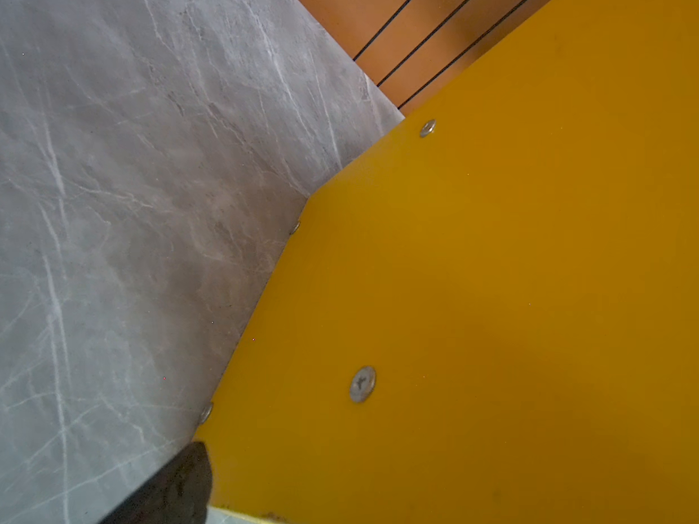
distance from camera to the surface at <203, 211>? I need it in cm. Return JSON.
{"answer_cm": 25.7}

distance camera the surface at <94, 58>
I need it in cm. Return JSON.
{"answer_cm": 24.4}

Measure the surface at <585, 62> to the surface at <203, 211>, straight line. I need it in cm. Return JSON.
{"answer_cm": 22.4}

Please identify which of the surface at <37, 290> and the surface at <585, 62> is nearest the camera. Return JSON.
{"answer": "surface at <585, 62>"}

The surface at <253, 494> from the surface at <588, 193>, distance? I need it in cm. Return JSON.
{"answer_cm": 13.7}

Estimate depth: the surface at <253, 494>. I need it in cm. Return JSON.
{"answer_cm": 13.7}

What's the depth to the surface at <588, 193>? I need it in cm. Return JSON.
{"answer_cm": 8.7}

